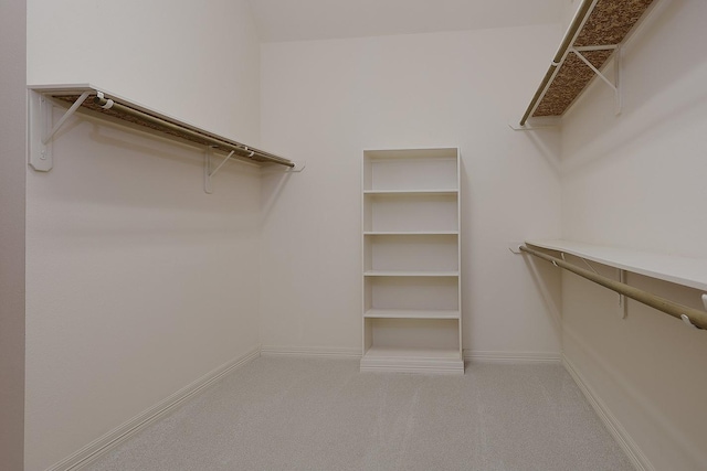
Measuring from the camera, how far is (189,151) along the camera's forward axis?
2.55 meters

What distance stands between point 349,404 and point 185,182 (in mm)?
1579

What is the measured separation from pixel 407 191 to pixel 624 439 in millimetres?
1888

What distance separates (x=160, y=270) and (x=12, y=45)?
1156mm

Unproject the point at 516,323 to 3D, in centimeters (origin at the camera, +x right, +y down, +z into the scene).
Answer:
(122, 66, 326)

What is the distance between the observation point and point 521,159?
10.6ft

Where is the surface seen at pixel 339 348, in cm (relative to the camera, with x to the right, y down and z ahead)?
(-11, 89, 346)

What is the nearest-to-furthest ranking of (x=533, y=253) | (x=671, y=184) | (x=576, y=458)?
(x=671, y=184) < (x=576, y=458) < (x=533, y=253)

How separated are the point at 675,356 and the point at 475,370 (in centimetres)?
171

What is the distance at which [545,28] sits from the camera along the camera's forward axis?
3201 mm

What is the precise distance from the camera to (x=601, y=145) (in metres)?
2.27

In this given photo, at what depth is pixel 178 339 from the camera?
96.1 inches

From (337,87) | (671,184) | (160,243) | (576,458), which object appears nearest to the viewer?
(671,184)

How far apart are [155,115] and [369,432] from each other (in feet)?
5.73

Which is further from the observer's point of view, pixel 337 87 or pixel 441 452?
pixel 337 87

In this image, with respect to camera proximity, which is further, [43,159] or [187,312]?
[187,312]

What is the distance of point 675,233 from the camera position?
1.48 metres

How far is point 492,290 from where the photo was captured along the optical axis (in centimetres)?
329

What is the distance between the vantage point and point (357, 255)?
345 centimetres

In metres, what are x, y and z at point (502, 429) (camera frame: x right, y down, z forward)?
(0.72, 0.94, 2.11)

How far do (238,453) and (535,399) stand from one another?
1647 mm

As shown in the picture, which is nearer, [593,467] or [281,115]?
[593,467]

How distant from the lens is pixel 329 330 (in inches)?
137
